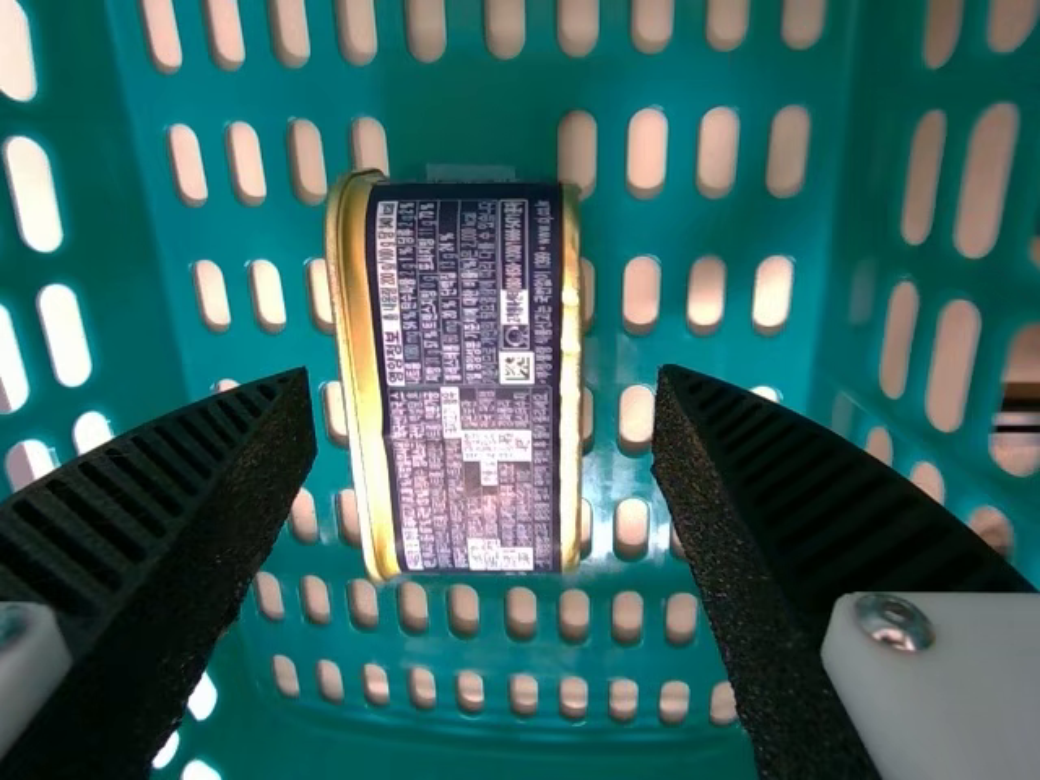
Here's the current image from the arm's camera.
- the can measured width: 5.1 cm.
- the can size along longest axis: 8.8 cm.
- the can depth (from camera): 12.8 cm.
